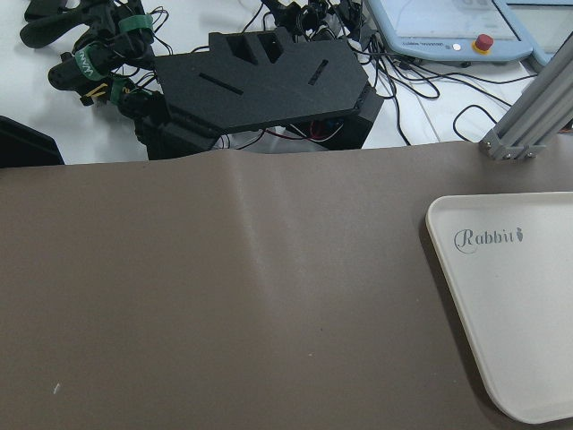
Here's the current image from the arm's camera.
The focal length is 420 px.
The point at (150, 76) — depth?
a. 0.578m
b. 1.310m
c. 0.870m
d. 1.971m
a
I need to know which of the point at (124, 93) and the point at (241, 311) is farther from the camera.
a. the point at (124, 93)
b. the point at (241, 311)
a
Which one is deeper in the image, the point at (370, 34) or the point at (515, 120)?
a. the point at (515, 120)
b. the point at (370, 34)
b
